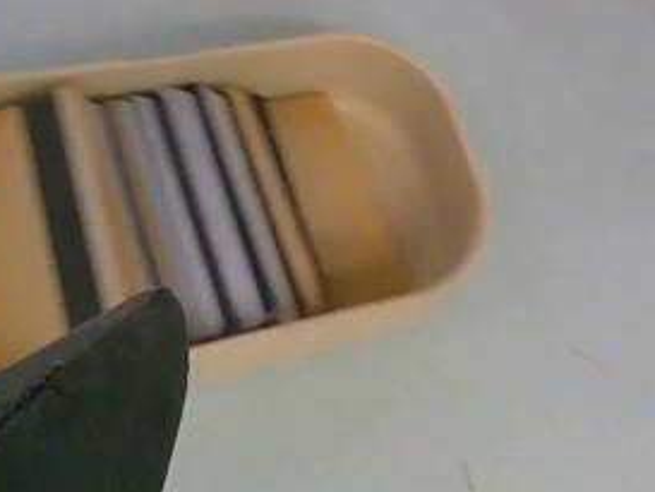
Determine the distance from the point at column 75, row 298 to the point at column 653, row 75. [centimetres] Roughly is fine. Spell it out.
Twenty-seven centimetres

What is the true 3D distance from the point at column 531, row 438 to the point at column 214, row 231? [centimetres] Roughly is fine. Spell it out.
Thirteen centimetres

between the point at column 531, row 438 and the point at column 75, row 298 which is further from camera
The point at column 531, row 438

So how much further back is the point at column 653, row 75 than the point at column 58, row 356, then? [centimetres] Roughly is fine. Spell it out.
Thirty-two centimetres

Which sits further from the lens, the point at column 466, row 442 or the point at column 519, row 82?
The point at column 519, row 82

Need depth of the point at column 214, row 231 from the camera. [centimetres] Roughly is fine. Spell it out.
Thirty-four centimetres

